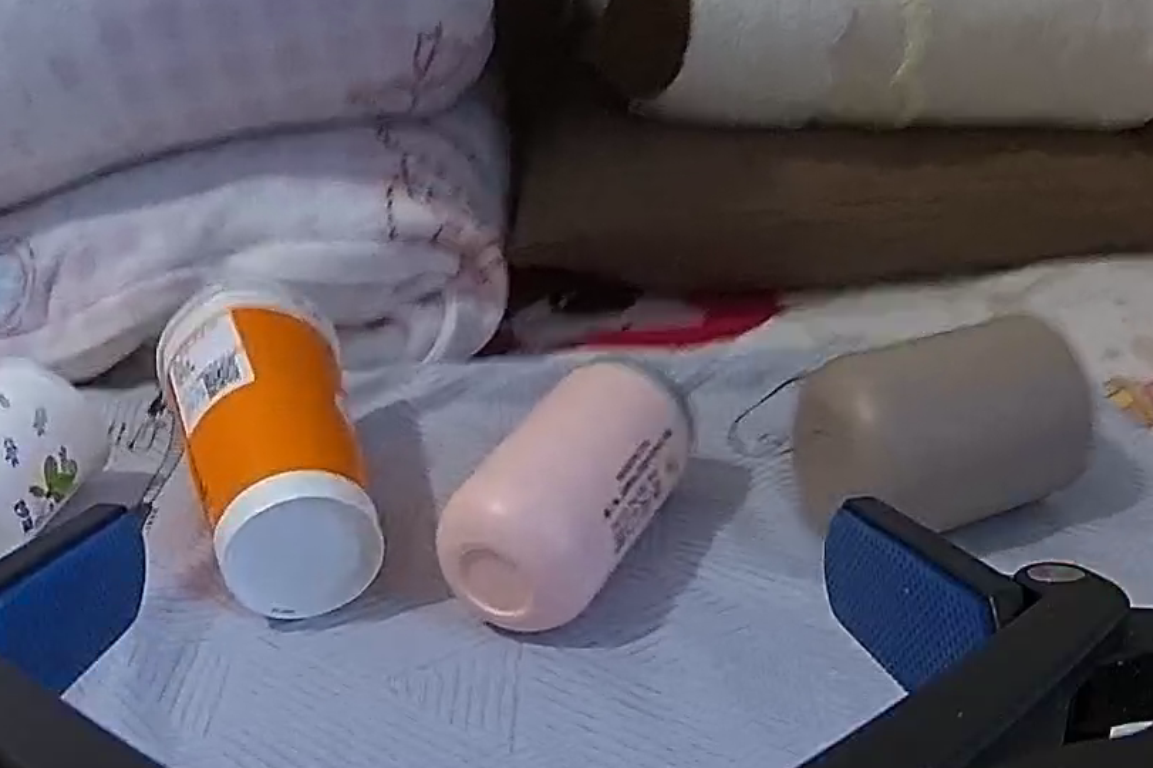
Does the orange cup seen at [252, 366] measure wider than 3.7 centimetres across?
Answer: Yep
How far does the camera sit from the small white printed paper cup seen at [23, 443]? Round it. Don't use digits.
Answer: Forty-two centimetres
